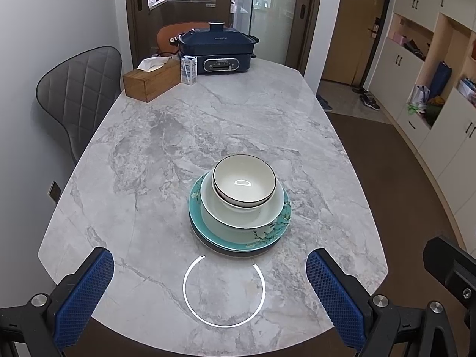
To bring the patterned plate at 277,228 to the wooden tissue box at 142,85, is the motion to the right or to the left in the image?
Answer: Left
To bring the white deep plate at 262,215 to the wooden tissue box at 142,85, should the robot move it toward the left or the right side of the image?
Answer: Left
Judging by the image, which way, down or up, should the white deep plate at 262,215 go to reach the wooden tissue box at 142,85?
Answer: Up
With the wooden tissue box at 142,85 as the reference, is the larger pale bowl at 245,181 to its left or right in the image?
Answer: Right
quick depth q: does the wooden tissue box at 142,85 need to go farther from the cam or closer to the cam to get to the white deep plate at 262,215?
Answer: Closer
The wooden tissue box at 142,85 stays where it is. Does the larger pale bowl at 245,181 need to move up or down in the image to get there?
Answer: Up
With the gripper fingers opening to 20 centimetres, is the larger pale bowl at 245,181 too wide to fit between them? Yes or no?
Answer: No
